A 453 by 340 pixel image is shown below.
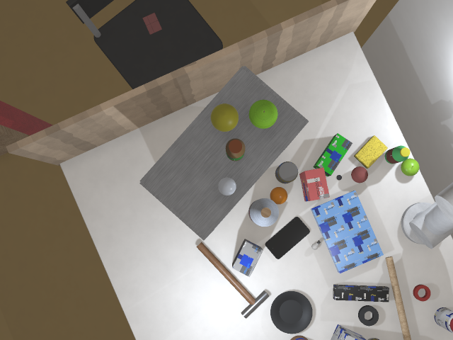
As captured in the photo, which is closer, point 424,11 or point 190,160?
point 190,160

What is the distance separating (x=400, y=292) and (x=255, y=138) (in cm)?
90.9

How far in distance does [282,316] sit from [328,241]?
0.304 m

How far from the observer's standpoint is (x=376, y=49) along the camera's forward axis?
7.807 ft

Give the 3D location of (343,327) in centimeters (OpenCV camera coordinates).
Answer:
(39.8, 53.5, 194.4)

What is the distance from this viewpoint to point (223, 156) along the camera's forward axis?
138.7 centimetres

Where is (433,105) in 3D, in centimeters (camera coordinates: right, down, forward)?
(75.2, -23.3, 207.8)

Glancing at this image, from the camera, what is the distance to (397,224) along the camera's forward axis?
6.506 feet

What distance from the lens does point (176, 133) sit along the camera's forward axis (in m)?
2.014

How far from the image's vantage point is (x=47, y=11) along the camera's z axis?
3.007 metres

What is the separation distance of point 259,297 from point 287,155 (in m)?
0.497

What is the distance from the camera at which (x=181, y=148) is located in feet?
4.557

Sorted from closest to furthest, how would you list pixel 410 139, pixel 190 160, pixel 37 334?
pixel 190 160
pixel 410 139
pixel 37 334

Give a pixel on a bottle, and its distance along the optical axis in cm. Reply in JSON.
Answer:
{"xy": [263, 212], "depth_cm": 168.2}

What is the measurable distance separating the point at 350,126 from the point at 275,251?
509 millimetres

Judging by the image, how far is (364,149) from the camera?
1.978 m

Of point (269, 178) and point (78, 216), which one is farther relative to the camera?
point (78, 216)

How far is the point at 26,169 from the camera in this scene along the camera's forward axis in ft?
9.682
